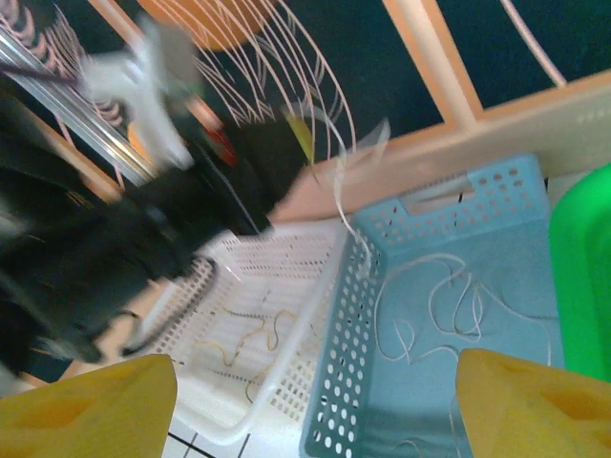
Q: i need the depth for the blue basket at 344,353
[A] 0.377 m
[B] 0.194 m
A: [A]
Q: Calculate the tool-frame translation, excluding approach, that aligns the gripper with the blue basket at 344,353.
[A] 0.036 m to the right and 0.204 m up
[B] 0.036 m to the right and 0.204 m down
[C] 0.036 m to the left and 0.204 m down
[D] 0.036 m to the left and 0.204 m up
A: [B]
